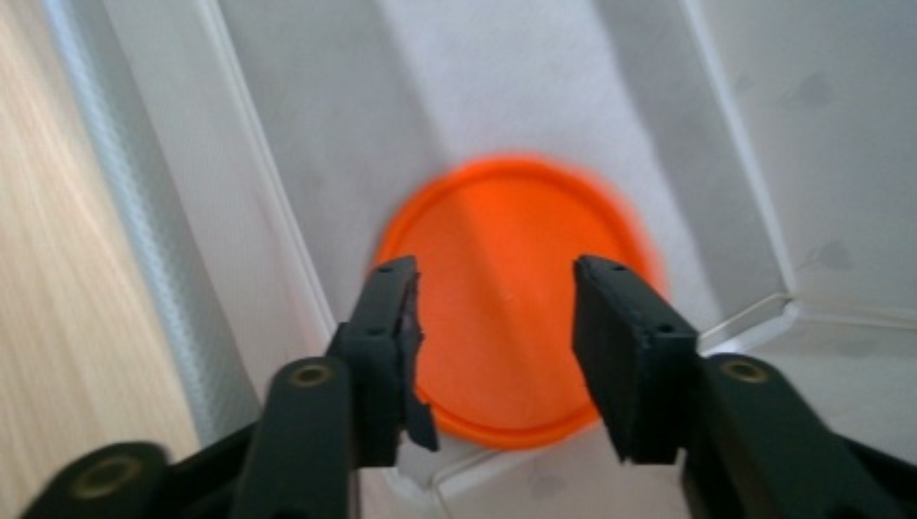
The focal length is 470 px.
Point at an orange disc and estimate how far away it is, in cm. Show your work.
Location: (498, 225)
Edges: (486, 158), (571, 431)
Span in pixels = sqrt((571 - 486)**2 + (431 - 158)**2) = 286 px
Physical span ~ 15.9 cm
Depth = focal length * physical span / span in pixels = 470 * 15.9 / 286 = 26.1 cm
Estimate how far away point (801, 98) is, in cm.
25.1
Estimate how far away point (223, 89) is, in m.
0.243
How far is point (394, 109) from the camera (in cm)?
26.0
